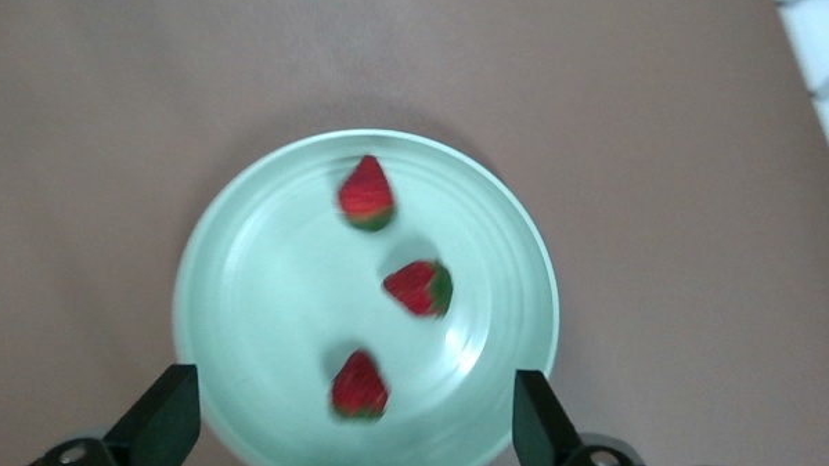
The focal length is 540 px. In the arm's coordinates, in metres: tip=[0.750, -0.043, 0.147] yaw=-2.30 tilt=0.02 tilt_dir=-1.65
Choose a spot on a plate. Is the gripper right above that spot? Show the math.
Plate: pixel (262, 302)
Going straight down, the gripper lands at: (368, 288)
Error right in the picture ≈ -0.060 m
Error up in the picture ≈ -0.007 m
Picture right, in the arm's axes = (cos(yaw), sin(yaw)) = (cos(-2.30), sin(-2.30)) = (-0.666, -0.746)
Picture up, in the arm's axes = (-sin(yaw), cos(yaw)) = (0.746, -0.666)
Move = error right × picture right + error up × picture up = -0.060 × (-0.666, -0.746) + (-0.007) × (0.746, -0.666) = (0.035, 0.049) m
New position = tip + move = (0.750, -0.043) + (0.035, 0.049) = (0.785, 0.006) m
Distance to move = √(0.035² + 0.049²) = 0.060 m
Lined up (within 0.02 m)? 0.060 ≥ 0.02, so no
